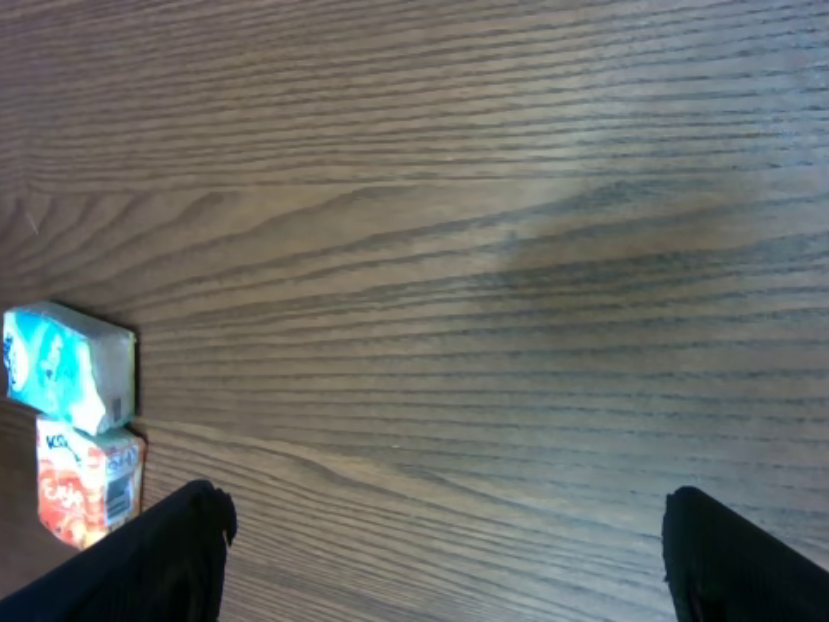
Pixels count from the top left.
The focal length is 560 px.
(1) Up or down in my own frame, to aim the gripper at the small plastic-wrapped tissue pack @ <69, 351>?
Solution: down
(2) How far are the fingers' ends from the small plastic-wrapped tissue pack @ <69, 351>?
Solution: 26.4 cm
